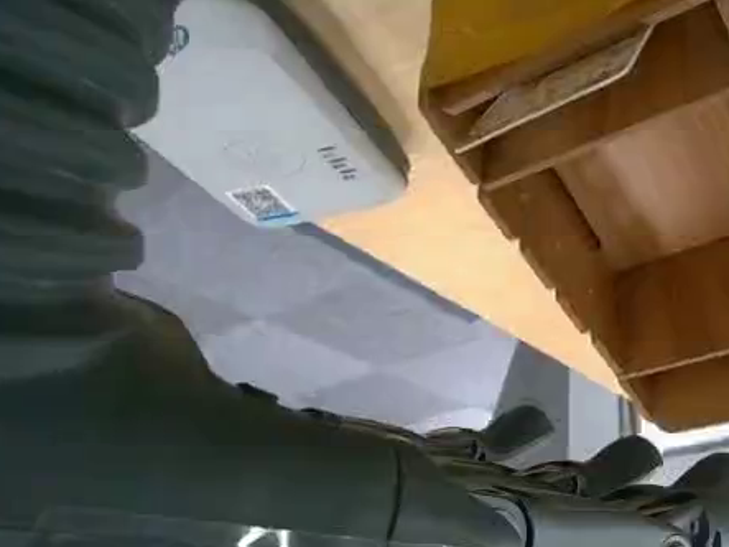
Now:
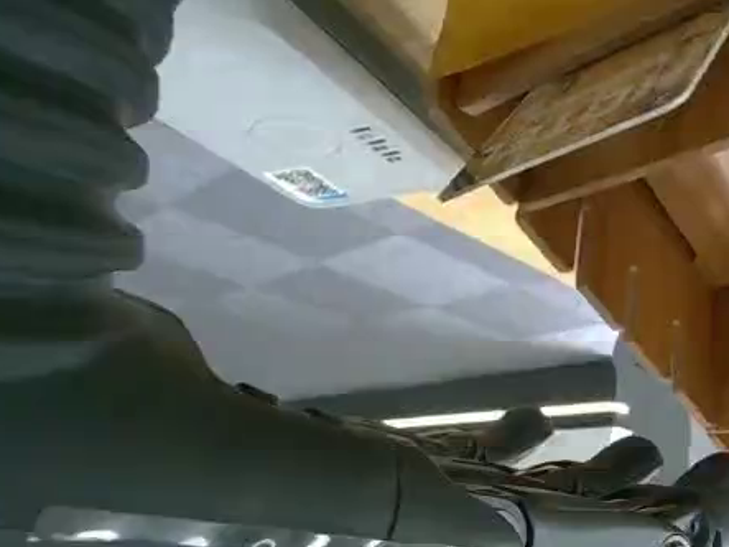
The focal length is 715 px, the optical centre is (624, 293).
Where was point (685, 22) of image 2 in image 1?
[612, 44]
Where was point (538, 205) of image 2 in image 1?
[496, 184]
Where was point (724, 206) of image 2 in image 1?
[623, 201]
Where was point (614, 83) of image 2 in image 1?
[571, 77]
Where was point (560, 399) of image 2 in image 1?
hidden
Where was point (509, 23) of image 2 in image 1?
[481, 51]
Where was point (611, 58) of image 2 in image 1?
[560, 69]
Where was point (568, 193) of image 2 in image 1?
[521, 172]
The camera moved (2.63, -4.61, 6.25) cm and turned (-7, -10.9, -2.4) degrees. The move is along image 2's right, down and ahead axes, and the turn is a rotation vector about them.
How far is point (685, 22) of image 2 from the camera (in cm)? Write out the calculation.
Match in image 1: (612, 44)
Lens distortion: small
Without the rotation = (612, 44) rotated by (7, 10.9, 2.4) degrees = (766, -62)
Shift in y = -62 - 22 = -84 px
Pixels from centre = -62 - 293 = -355 px
Depth = (focal length × move down - pixels from centre × move ahead) / shift = (715 × (-4.61) - (-355) × 6.25) / (-84) = (-3296.15 - (-2218.75)) / (-84) = -1077.4 / (-84) = 12.8 cm
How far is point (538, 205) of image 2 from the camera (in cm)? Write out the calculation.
Match in image 1: (496, 184)
Lens distortion: small
Without the rotation = (496, 184) rotated by (7, 10.9, 2.4) degrees = (638, 92)
Shift in y = 92 - 205 = -113 px
Pixels from centre = 92 - 293 = -201 px
Depth = (focal length × move down - pixels from centre × move ahead) / shift = (715 × (-4.61) - (-201) × 6.25) / (-113) = (-3296.15 - (-1256.25)) / (-113) = -2039.9 / (-113) = 18.1 cm
